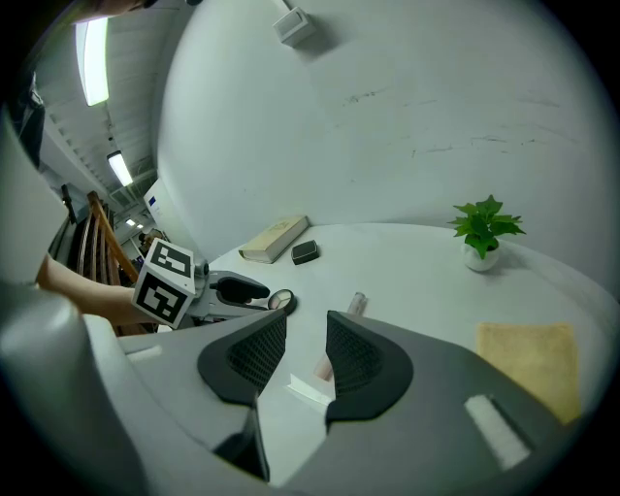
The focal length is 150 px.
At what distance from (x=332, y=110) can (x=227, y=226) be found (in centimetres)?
101.3

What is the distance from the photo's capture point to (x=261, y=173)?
20.37 inches

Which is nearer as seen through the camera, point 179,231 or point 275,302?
point 275,302

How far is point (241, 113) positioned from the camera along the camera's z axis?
38.7cm

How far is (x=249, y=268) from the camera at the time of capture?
426 mm

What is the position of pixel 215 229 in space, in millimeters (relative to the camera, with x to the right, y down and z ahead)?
(-875, -167, 1223)

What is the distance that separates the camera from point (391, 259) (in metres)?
0.254

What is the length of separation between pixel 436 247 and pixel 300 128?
44.1cm

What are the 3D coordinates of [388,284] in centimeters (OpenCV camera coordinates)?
(12.3, 5.9, 21.2)

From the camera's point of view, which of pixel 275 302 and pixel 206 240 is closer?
pixel 275 302

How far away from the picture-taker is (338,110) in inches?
10.46

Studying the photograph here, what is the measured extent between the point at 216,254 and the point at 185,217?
91.7cm

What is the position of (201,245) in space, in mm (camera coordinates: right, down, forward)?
(-1812, -37, 2126)

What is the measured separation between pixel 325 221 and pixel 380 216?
0.183 metres

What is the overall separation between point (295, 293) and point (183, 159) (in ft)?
4.693

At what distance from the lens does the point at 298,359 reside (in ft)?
0.539

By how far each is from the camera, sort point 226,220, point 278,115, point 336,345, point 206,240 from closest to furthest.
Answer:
point 336,345 → point 278,115 → point 226,220 → point 206,240

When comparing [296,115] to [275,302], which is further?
[296,115]

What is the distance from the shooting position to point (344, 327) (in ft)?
0.284

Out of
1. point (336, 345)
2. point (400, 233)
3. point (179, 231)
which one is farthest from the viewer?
point (179, 231)

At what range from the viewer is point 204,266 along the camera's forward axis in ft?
0.615

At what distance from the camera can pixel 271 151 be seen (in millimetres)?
436

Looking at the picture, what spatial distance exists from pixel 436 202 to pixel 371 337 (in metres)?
0.365
